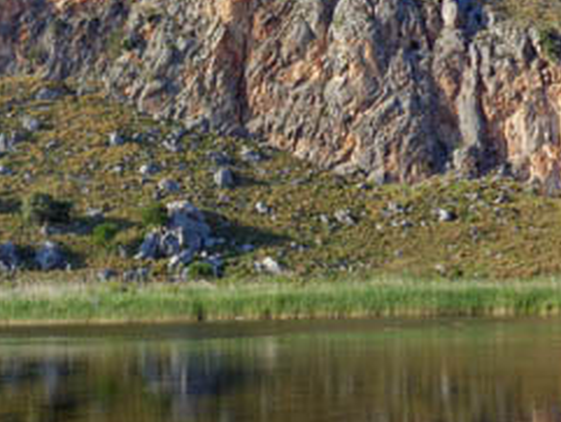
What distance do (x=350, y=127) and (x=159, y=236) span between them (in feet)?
52.4

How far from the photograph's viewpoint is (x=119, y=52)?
8010 centimetres

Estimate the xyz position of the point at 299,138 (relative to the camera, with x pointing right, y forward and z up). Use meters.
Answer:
(1.22, 75.36, 4.39)

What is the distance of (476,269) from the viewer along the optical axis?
61.3 meters

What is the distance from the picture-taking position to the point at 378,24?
75.0m

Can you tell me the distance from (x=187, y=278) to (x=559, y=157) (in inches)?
929

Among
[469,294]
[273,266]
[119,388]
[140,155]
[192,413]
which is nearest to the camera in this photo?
[192,413]

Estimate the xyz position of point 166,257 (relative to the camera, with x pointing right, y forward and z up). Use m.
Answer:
(-5.42, 62.73, -2.19)

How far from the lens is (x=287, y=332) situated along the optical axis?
42.4m

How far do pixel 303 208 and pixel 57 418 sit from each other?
45.6m

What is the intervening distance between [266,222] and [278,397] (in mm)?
41854

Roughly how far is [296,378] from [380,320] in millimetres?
18468

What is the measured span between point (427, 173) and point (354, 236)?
8.54 metres

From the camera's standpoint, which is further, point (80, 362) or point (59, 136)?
point (59, 136)

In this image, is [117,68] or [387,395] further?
[117,68]

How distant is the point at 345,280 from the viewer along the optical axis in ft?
192

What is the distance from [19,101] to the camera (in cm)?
7869

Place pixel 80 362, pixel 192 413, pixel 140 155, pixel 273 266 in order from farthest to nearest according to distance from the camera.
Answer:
pixel 140 155, pixel 273 266, pixel 80 362, pixel 192 413

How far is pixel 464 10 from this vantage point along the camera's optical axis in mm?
74673

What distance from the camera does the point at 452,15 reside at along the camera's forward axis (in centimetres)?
7430

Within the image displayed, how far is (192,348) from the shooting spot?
37.4m

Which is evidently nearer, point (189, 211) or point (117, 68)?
point (189, 211)

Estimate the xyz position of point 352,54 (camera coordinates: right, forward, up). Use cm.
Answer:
(439, 7458, 941)
